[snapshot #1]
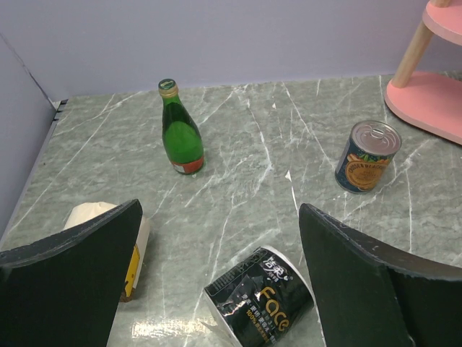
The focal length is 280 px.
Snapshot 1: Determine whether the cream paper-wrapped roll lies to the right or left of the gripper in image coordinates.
Left.
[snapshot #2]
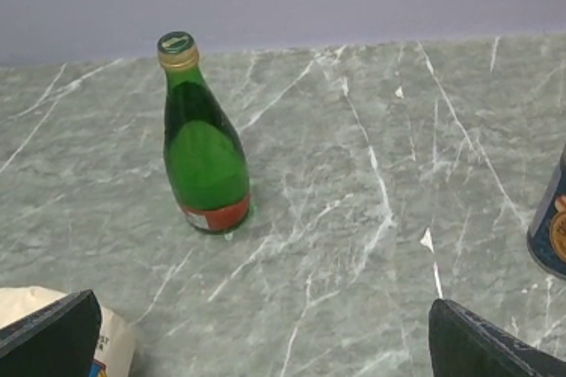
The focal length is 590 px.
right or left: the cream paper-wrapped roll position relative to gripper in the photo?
Left.
